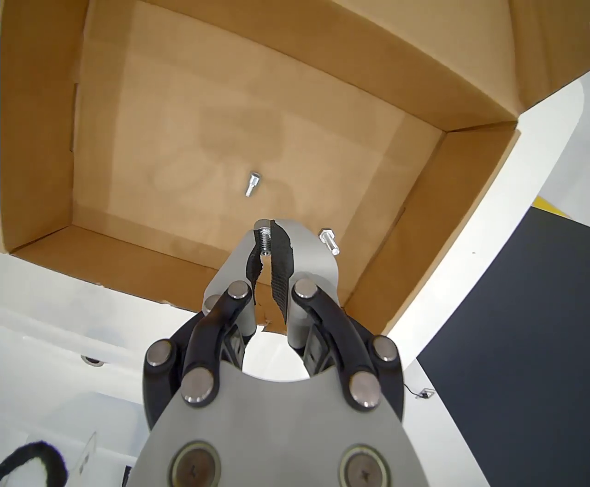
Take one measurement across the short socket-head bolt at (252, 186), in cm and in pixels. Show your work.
Actual size ≈ 2.2 cm
Edge pixels: (250, 196), (256, 172)
Apparent size = √((256 − 250)² + (196 − 172)²) = 25 px
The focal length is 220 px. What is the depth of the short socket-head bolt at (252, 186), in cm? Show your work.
Depth = focal length × actual size / apparent size = 220 × 2.2 / 25 = 19.4 cm
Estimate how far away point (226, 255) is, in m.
0.229
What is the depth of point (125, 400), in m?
0.342
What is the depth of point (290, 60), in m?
0.164
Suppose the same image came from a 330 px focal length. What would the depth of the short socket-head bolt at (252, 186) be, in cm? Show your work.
Depth = focal length × actual size / apparent size = 330 × 2.2 / 25 = 29.0 cm
